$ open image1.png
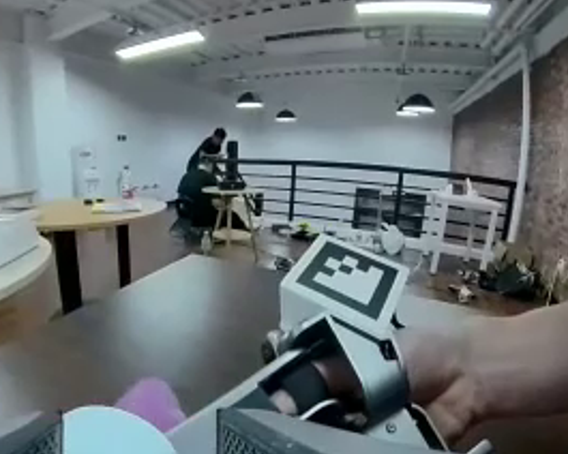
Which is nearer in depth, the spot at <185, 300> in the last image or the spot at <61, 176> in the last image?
spot at <185, 300> in the last image

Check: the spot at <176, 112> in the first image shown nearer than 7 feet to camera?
No

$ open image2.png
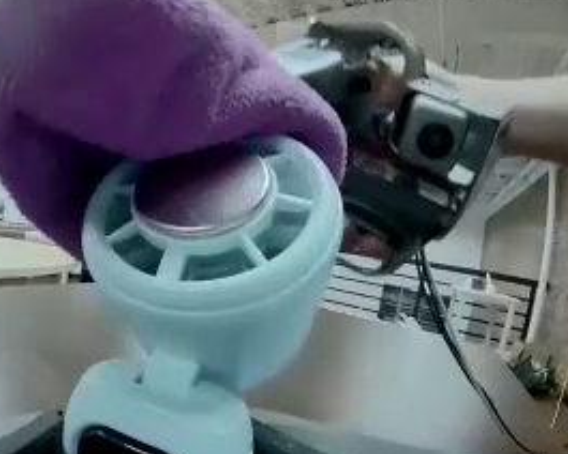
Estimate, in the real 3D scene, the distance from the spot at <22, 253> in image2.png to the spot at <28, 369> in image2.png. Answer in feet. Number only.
2.7

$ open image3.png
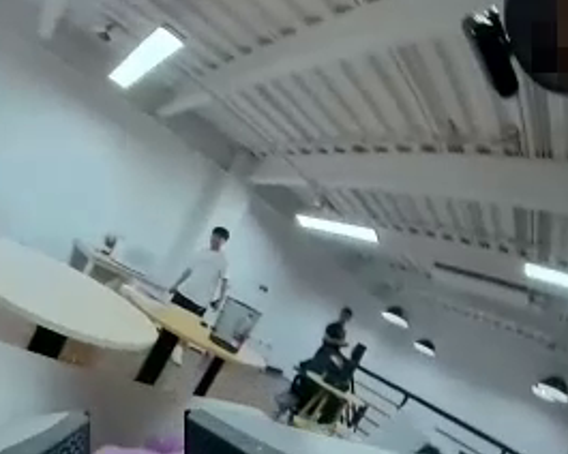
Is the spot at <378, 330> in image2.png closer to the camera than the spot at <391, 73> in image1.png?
Yes

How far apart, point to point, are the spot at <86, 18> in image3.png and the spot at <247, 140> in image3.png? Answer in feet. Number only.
7.9

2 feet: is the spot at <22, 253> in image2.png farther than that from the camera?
Yes

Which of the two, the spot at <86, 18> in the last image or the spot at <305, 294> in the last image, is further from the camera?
spot at <305, 294> in the last image

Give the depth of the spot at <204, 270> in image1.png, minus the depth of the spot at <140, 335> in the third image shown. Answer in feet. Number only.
-0.9

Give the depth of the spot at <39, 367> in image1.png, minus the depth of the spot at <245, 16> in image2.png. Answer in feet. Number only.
-8.2

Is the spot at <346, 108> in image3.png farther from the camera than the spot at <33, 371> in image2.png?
Yes

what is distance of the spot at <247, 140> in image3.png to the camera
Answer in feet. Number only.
14.2

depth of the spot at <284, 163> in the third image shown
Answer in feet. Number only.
14.0

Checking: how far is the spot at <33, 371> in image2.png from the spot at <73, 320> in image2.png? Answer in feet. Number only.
0.5

